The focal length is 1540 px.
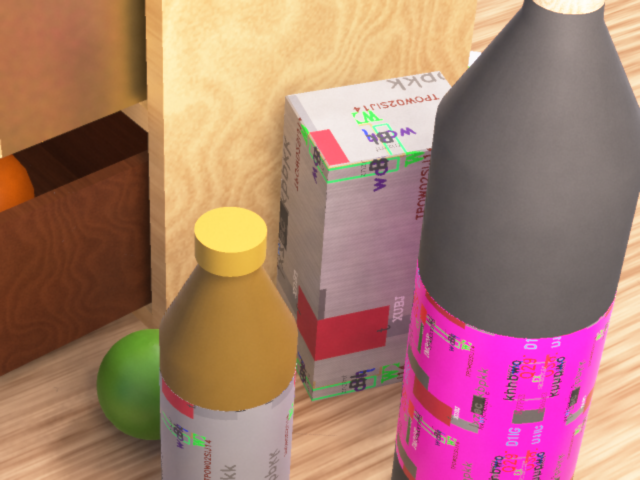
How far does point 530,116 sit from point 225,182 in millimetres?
257

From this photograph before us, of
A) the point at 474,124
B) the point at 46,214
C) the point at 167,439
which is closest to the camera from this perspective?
the point at 474,124

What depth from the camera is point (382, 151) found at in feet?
2.424

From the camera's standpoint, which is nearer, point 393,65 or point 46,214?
point 46,214

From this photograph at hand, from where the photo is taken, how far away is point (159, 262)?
0.822 m

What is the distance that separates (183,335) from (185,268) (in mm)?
178

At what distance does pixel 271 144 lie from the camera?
2.698 ft

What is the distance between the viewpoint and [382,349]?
32.30 inches

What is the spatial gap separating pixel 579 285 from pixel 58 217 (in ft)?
0.920

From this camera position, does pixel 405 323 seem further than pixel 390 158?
Yes

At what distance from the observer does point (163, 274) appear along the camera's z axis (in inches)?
32.42

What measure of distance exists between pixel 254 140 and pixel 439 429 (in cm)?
19.9

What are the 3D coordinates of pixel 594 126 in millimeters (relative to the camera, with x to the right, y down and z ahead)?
(106, -44, 595)

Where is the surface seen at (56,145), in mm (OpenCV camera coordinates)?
(-162, -58, 947)

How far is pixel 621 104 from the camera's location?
1.979 feet

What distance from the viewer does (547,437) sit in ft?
2.264

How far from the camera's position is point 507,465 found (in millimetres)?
696
